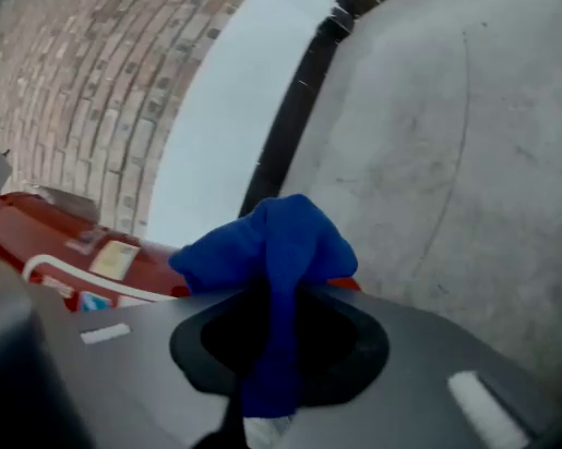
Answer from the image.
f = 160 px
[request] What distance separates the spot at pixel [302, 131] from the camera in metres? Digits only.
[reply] 0.409
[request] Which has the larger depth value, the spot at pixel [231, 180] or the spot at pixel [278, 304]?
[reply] spot at pixel [231, 180]
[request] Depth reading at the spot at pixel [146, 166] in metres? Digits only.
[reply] 0.361
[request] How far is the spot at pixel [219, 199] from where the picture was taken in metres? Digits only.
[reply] 0.441
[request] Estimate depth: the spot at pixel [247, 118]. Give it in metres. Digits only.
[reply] 0.370
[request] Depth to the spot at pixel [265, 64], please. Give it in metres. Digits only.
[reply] 0.319
